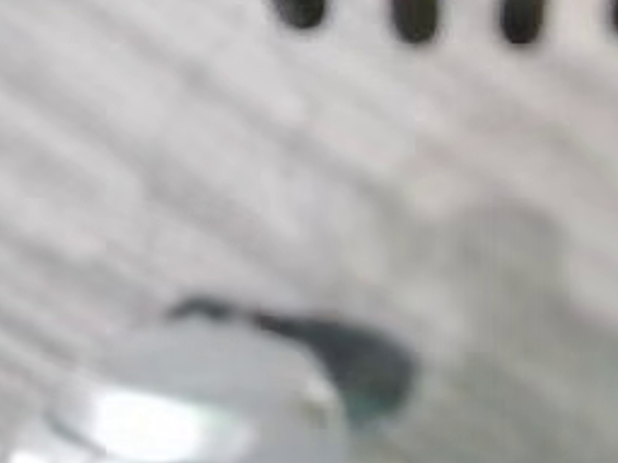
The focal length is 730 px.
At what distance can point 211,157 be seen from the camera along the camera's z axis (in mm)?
579

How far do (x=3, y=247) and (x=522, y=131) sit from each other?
1.339 feet

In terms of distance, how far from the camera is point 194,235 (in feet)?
1.89

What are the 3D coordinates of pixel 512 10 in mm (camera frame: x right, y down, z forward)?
(51, -55, 171)

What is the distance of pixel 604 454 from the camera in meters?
0.57

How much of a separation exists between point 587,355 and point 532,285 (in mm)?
74

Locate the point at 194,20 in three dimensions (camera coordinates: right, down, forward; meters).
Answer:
(-0.088, -0.167, 0.584)

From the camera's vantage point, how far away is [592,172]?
0.59 meters

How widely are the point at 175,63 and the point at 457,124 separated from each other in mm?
229

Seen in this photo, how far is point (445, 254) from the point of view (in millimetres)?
581

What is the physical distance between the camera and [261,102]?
58.4cm

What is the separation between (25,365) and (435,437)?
0.30 m

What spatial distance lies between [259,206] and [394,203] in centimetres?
10.7

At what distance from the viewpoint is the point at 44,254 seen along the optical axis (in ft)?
1.88

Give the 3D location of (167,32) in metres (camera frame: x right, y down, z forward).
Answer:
(-0.107, -0.157, 0.583)

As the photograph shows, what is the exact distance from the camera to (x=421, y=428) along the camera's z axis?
0.57 metres

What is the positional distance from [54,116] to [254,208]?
16.1 cm

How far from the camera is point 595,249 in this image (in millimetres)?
584
